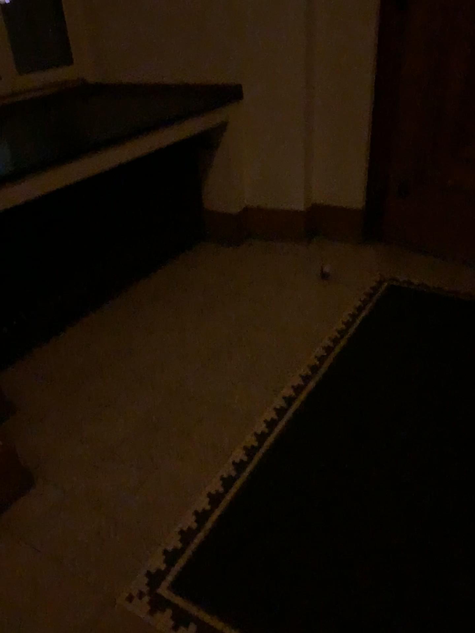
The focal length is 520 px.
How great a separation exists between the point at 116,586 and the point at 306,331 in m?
1.41

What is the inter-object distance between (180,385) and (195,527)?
70cm

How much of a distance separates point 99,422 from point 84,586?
672 millimetres

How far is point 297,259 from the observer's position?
3.15 m

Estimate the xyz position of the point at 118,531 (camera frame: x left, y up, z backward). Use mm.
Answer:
(368, -694, -1633)

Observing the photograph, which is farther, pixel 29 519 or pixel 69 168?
pixel 69 168

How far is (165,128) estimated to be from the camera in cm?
264

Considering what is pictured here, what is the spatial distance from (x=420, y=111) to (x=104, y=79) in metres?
1.97

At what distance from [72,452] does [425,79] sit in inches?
98.9

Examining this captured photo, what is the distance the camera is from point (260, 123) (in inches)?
124

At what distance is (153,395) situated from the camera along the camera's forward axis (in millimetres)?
2176

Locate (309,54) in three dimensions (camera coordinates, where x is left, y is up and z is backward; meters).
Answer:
(-0.41, 1.44, -2.95)

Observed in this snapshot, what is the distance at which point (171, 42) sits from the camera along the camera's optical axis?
3.12 meters

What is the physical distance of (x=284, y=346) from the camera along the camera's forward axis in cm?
242

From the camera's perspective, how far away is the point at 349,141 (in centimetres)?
314

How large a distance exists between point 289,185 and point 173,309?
1166 millimetres

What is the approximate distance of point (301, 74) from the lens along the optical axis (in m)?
2.97

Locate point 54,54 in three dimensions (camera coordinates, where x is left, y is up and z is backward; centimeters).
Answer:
(118, 166, -340)

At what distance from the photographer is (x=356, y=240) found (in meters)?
3.34
